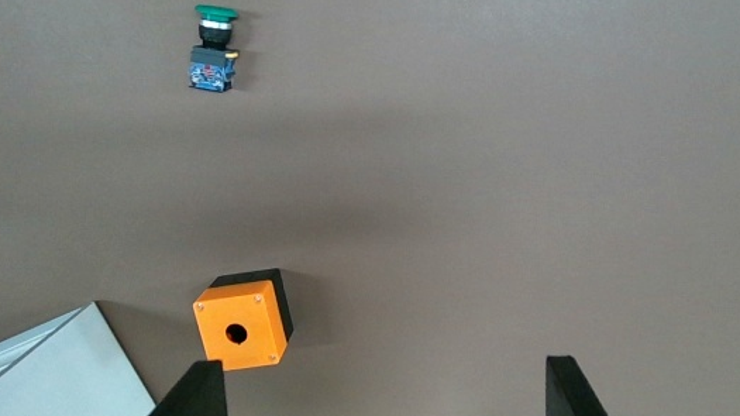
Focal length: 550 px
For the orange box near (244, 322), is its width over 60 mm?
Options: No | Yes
Yes
